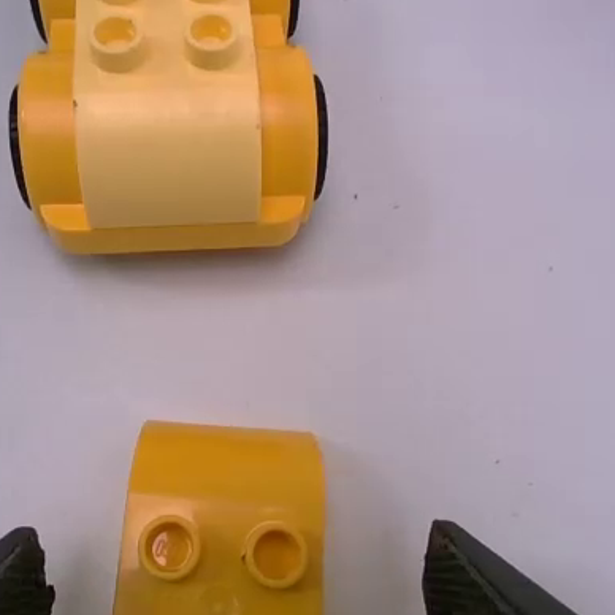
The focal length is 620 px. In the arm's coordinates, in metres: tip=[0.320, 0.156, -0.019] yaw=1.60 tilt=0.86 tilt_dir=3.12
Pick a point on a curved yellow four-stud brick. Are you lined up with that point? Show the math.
Curved yellow four-stud brick: pixel (219, 609)
Where the gripper would land if it went straight down: (236, 560)
Error right in the image: about -0.003 m
Error up in the image: about -0.007 m
Image right, in the arm's axes = (cos(yaw), sin(yaw)) = (cos(1.60), sin(1.60)) = (-0.029, 1.000)
Image up, in the arm's axes = (-sin(yaw), cos(yaw)) = (-1.000, -0.029)
Move = error right * image right + error up * image up = -0.003 * (-0.029, 1.000) + (-0.007) * (-1.000, -0.029) = (0.007, -0.003) m
New position = tip + move = (0.320, 0.156) + (0.007, -0.003) = (0.327, 0.153) m
Distance to move = sqrt(0.007^2 + (-0.003)^2) = 0.008 m
Lined up (within 0.02 m)? 0.008 < 0.02, so yes
